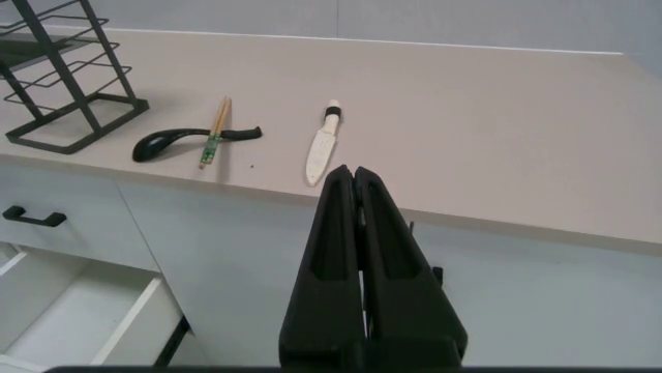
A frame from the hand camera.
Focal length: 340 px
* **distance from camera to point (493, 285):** 17.2 in.
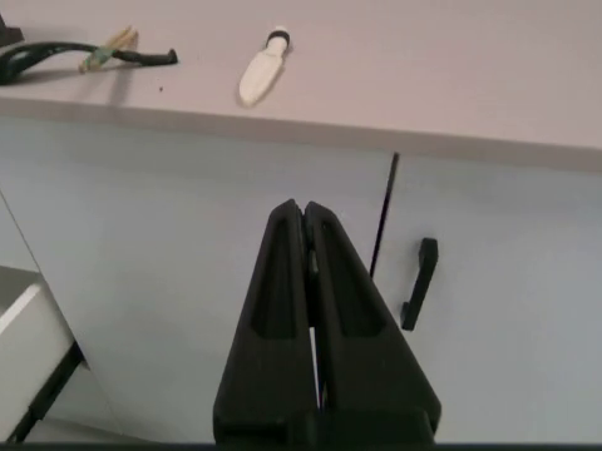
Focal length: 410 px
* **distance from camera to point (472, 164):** 12.3 in.
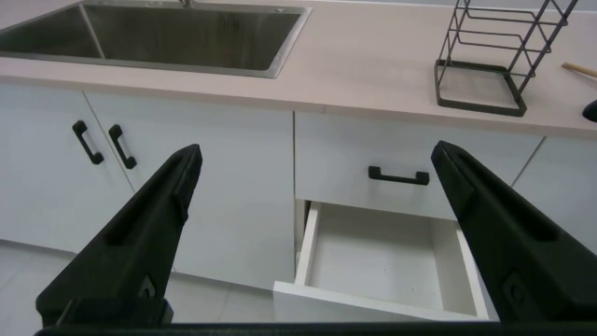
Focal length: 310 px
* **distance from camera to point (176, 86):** 19.1 in.
